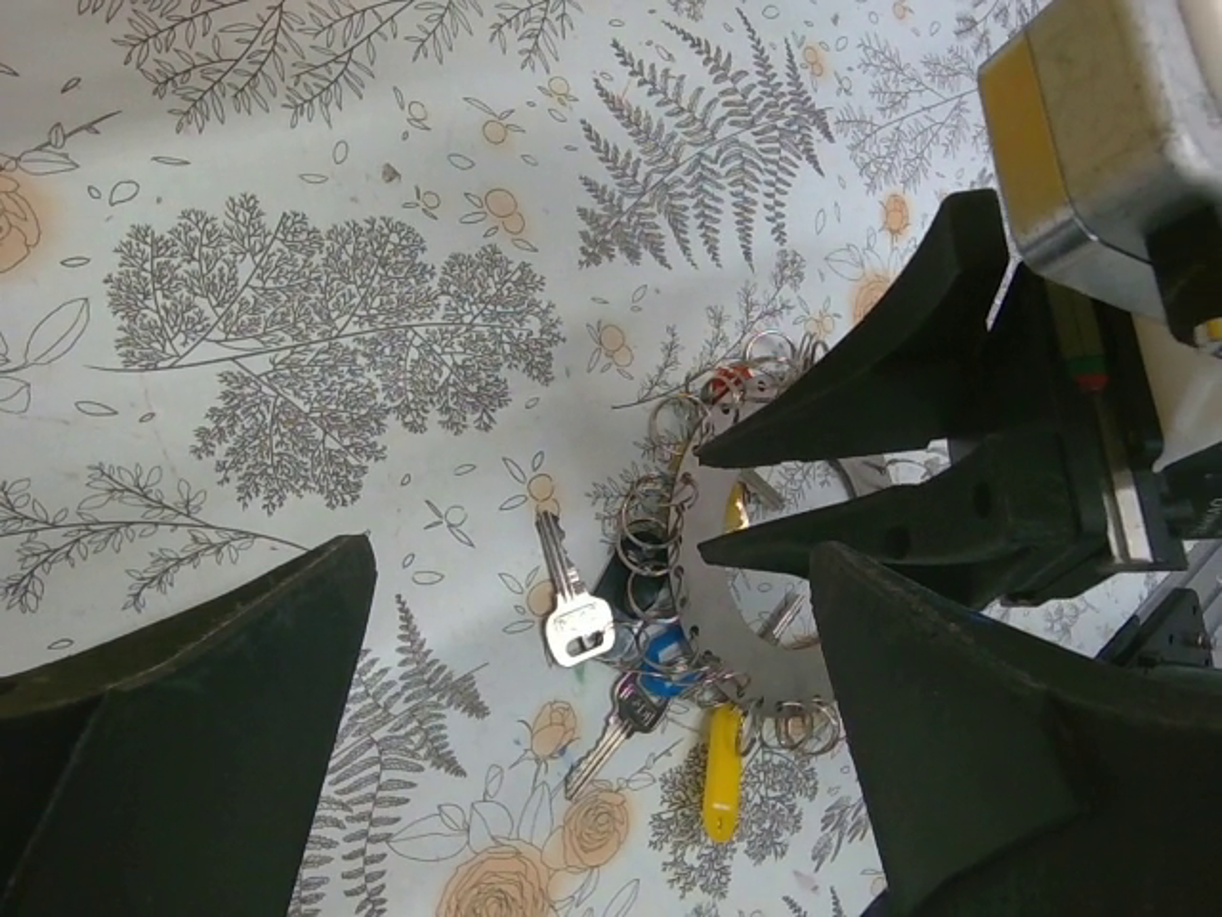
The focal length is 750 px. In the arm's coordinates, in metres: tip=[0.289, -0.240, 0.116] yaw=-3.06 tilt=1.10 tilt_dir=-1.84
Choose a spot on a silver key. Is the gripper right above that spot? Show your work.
Silver key: pixel (579, 631)
Going straight down, the gripper lands at: (419, 554)
Gap right in the image ≈ 0.057 m
Gap up in the image ≈ -0.027 m
Image right, in the arm's axes = (cos(yaw), sin(yaw)) = (cos(-3.06), sin(-3.06)) = (-0.997, -0.082)
Image up, in the arm's axes = (-sin(yaw), cos(yaw)) = (0.082, -0.997)
Move = gap right * image right + gap up * image up = 0.057 * (-0.997, -0.082) + (-0.027) * (0.082, -0.997) = (-0.059, 0.022) m
Target = tip + move = (0.289, -0.240) + (-0.059, 0.022) = (0.230, -0.218) m
Distance to move = sqrt((-0.059)^2 + 0.022^2) = 0.063 m
Lined up (within 0.02 m)? 0.063 >= 0.02, so no
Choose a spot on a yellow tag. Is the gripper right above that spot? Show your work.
Yellow tag: pixel (722, 774)
Going straight down, the gripper lands at: (419, 554)
Gap right in the image ≈ 0.114 m
Gap up in the image ≈ -0.081 m
Image right, in the arm's axes = (cos(yaw), sin(yaw)) = (cos(-3.06), sin(-3.06)) = (-0.997, -0.082)
Image up, in the arm's axes = (-sin(yaw), cos(yaw)) = (0.082, -0.997)
Move = gap right * image right + gap up * image up = 0.114 * (-0.997, -0.082) + (-0.081) * (0.082, -0.997) = (-0.120, 0.071) m
Target = tip + move = (0.289, -0.240) + (-0.120, 0.071) = (0.169, -0.169) m
Distance to move = sqrt((-0.120)^2 + 0.071^2) = 0.139 m
Lined up (within 0.02 m)? 0.139 >= 0.02, so no
